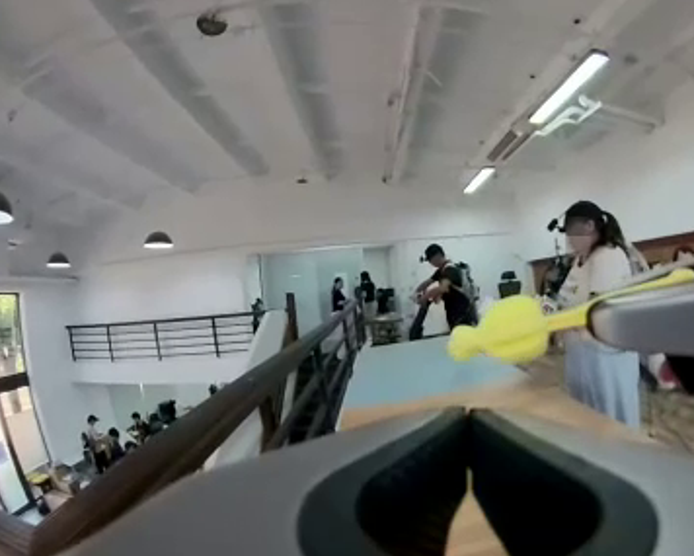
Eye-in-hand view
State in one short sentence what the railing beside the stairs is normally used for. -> It stops people from falling and gives them something to hold on to.
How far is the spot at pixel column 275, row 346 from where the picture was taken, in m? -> ~5.29 m
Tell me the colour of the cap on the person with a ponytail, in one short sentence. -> The cap is black.
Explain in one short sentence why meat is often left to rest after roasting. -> Resting helps the meat keep its juices when it is cut.
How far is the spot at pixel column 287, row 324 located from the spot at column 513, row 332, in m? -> ~6.07 m
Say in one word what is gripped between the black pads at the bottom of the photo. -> Nothing
